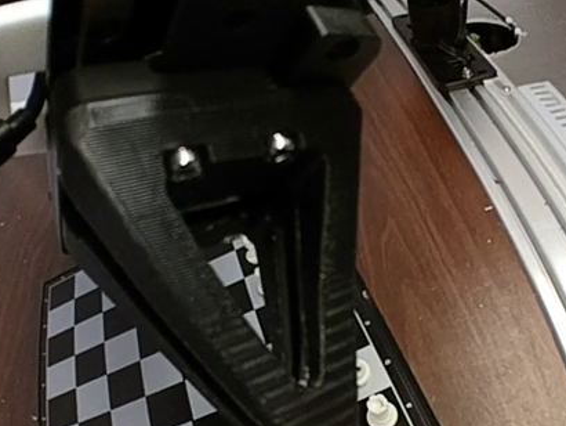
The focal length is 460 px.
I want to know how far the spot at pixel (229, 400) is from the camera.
0.094m
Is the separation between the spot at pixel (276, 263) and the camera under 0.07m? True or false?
false
